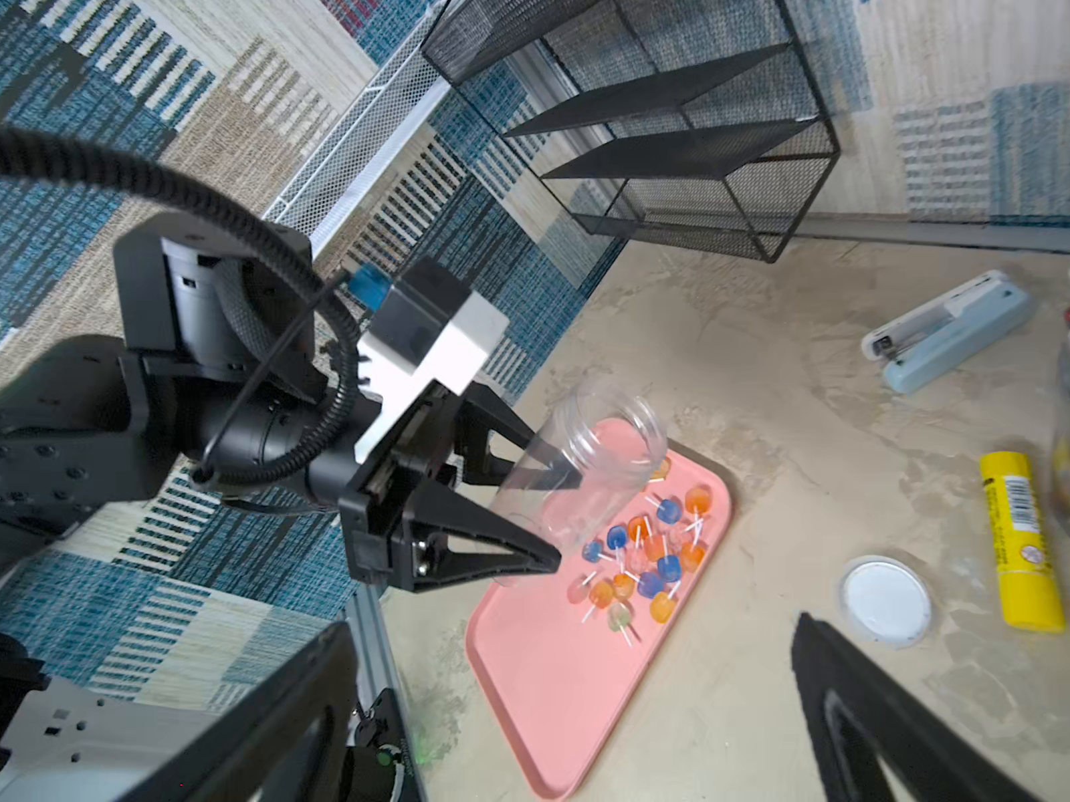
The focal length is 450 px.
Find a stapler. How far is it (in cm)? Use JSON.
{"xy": [971, 315], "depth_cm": 34.1}
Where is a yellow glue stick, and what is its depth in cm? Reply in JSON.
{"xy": [1024, 569], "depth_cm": 26.1}
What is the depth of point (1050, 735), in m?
0.243
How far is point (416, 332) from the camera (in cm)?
17.7
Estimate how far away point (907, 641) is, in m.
0.296
